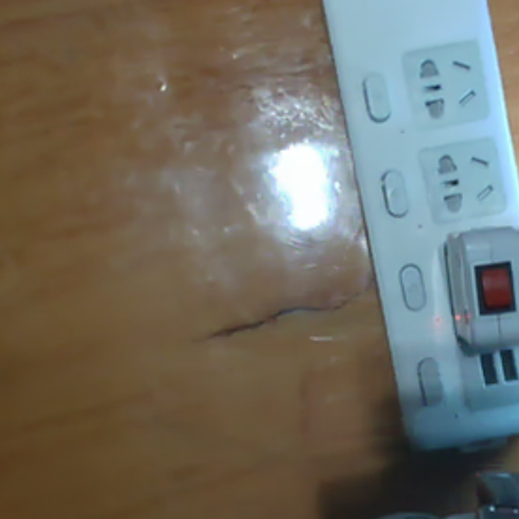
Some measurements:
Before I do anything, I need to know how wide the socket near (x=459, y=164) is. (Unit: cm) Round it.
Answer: Best guess: 3 cm.
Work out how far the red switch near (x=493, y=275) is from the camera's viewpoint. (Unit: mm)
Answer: The camera is 308 mm from the red switch near (x=493, y=275).
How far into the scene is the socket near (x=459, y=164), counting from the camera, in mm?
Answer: The camera is 369 mm from the socket near (x=459, y=164).
